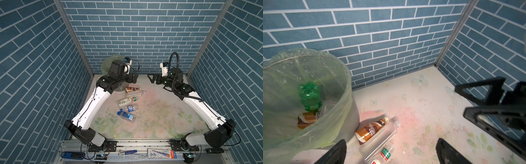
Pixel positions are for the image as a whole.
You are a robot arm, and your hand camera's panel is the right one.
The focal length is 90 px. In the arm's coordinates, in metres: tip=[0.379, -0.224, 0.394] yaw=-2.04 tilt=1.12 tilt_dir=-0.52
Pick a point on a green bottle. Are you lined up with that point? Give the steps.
Green bottle: at (309, 96)
Spot straight below the gripper: (380, 159)
Error right in the image ≈ -0.264 m
Error up in the image ≈ 0.165 m
Image right, in the arm's axes = (cos(yaw), sin(yaw)) = (cos(-2.04), sin(-2.04)) = (-0.452, -0.892)
Image up, in the arm's axes = (-sin(yaw), cos(yaw)) = (0.892, -0.452)
Move = error right * image right + error up * image up = -0.264 * (-0.452, -0.892) + 0.165 * (0.892, -0.452) = (0.267, 0.161) m
Target = tip + move = (0.379, -0.224) + (0.267, 0.161) = (0.646, -0.063) m
Distance to move = sqrt(0.267^2 + 0.161^2) = 0.312 m
Lined up (within 0.02 m)? 0.312 >= 0.02, so no
